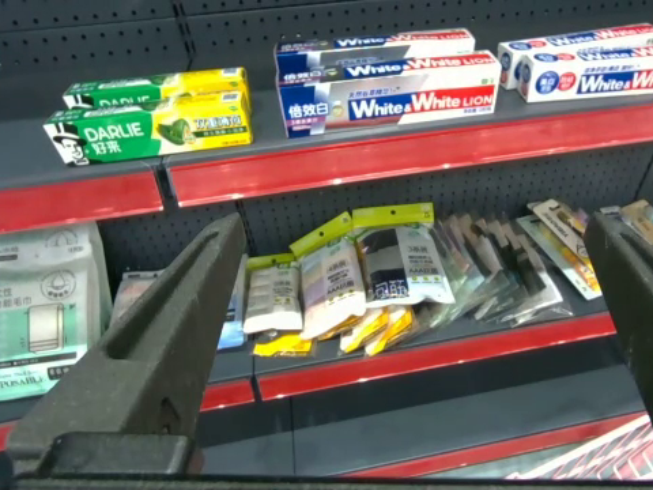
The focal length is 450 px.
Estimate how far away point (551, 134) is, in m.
0.493
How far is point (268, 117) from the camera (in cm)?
51.0
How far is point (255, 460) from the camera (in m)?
1.035
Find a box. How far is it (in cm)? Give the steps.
Position in the image: (408, 90)
Endpoints: (281, 106), (496, 80)
Apparent span = sqrt((496 - 281)^2 + (106 - 80)^2) = 217 px
Real span: about 22.6 cm
Distance = focal length * real span / apparent span = 450 * 22.6 / 217 = 46.9 cm
